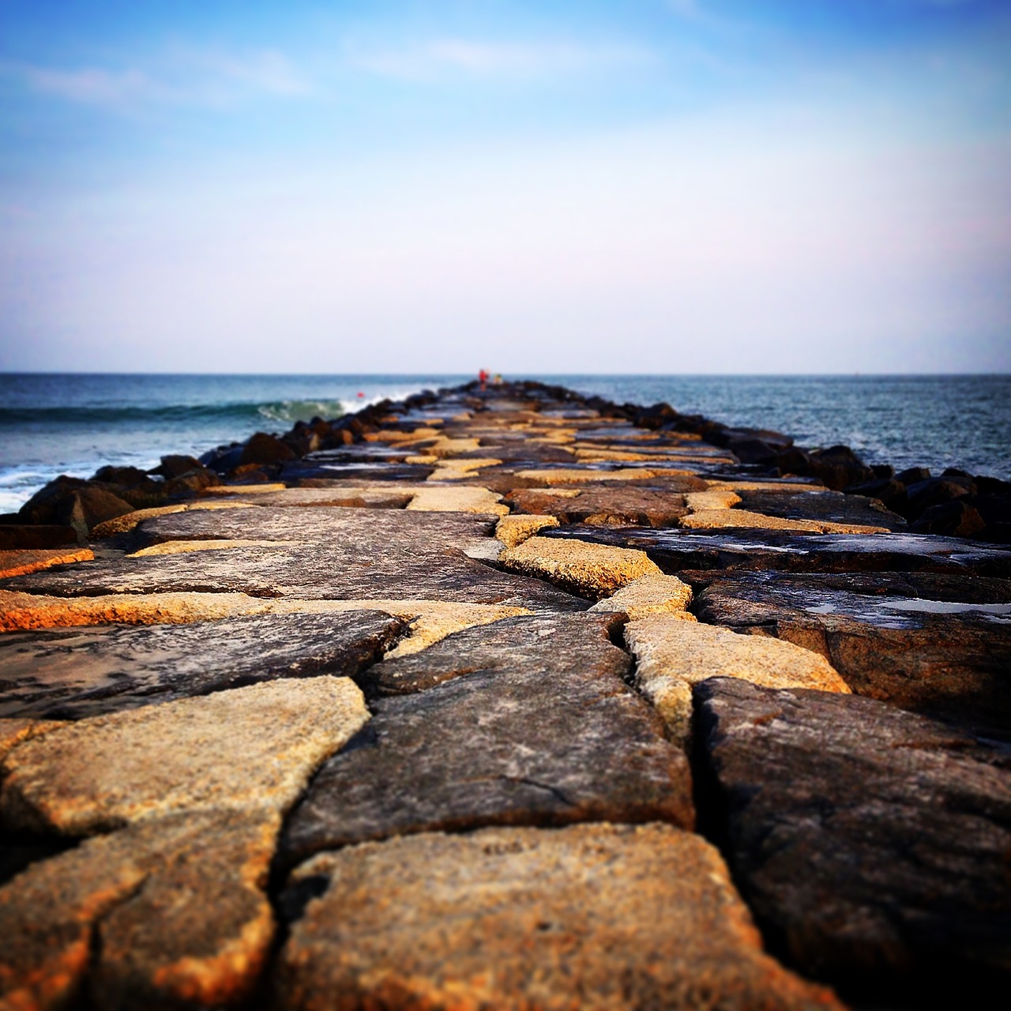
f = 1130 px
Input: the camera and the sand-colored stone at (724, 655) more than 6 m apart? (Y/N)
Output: N.
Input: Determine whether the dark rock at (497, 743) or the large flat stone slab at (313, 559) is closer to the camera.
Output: The dark rock.
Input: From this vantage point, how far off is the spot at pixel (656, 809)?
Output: 2.19 m.
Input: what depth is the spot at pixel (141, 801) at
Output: 2.21 m.
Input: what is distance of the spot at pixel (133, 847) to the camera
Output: 2.09 m.
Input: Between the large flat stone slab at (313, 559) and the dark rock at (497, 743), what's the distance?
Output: 1.81 m.
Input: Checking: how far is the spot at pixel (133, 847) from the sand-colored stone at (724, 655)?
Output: 1.47 m.
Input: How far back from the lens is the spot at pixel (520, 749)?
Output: 2.40 m.
